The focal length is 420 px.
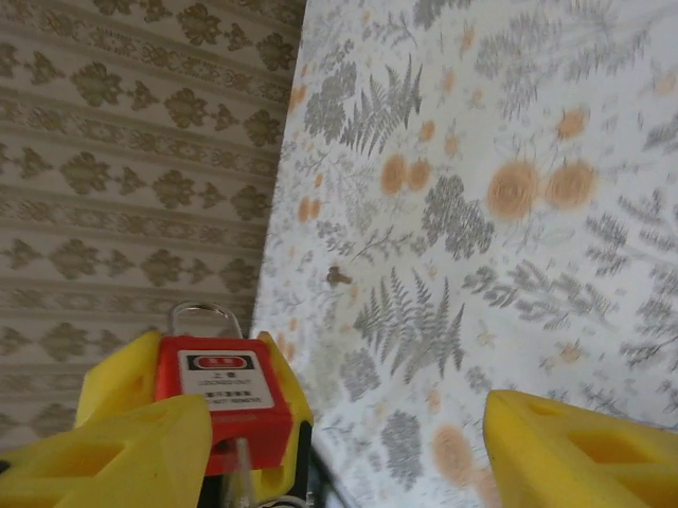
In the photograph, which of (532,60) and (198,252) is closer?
(532,60)

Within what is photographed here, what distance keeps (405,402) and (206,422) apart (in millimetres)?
288

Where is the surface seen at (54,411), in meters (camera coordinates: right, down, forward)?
(-0.489, 0.268, 0.695)

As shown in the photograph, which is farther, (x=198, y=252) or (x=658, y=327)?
(x=198, y=252)

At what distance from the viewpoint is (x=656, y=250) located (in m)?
0.20

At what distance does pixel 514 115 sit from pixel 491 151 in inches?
1.13

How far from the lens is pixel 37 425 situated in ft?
2.25

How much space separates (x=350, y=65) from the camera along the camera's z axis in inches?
20.47

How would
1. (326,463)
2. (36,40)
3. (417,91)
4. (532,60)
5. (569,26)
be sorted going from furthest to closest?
1. (36,40)
2. (326,463)
3. (417,91)
4. (532,60)
5. (569,26)

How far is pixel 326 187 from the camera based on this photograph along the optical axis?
539 millimetres

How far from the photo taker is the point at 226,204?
30.26 inches

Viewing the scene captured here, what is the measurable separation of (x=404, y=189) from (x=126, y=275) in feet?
1.80

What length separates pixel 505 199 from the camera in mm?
285

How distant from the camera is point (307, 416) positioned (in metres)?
0.17

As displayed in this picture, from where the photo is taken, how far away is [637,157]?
21.3 centimetres

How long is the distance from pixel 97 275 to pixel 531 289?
2.245 ft

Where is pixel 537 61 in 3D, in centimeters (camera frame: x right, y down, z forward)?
(13.1, -12.8, 27.4)
